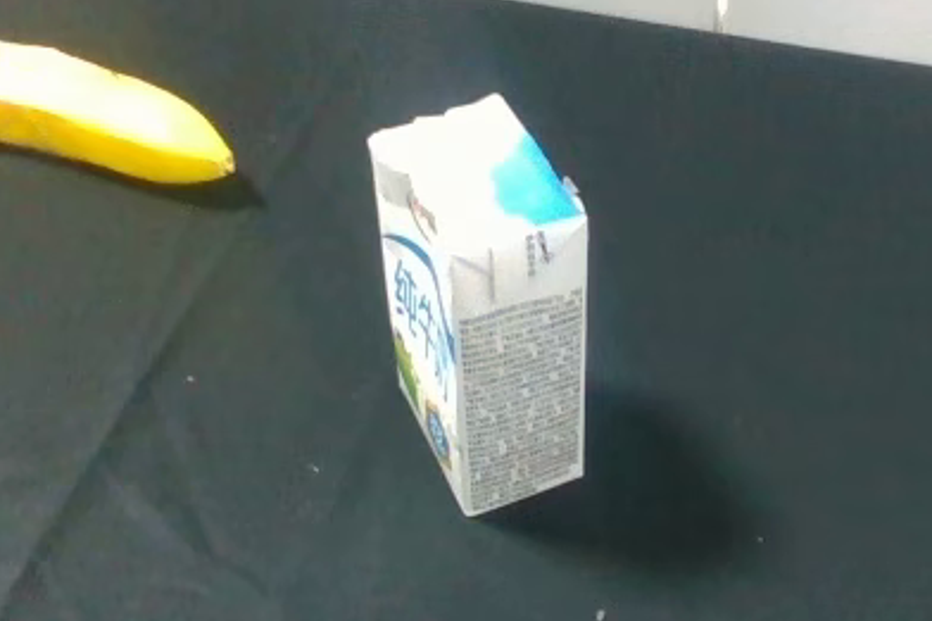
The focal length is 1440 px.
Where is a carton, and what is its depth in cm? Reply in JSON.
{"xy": [486, 300], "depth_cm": 39.4}
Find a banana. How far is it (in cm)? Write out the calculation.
Position in the image: (53, 110)
Edge pixels: (55, 155), (73, 57)
Apparent size = sqrt((73 - 55)^2 + (155 - 57)^2) = 100 px
Real size: about 3.8 cm
Depth = focal length * real size / apparent size = 1440 * 3.8 / 100 = 54.7 cm
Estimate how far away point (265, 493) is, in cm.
46.8
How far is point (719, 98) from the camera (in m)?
0.628
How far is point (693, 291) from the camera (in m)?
0.547
